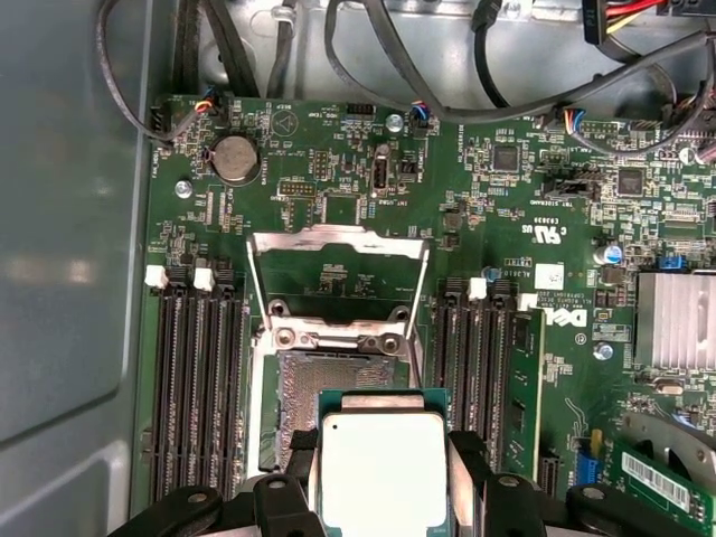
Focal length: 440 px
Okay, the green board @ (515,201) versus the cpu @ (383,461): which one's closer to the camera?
From the camera's viewpoint, the closer of the green board @ (515,201) and the cpu @ (383,461) is the cpu.

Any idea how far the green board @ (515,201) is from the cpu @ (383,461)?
The estimated distance from the cpu @ (383,461) to the green board @ (515,201) is 12.8 cm.

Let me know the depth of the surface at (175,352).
Seen from the camera, the surface at (175,352) lies at a depth of 19.8 cm.

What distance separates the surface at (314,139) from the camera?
The surface at (314,139) is at a depth of 20.2 cm.

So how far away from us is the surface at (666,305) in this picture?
The z-distance from the camera to the surface at (666,305) is 18.9 cm.

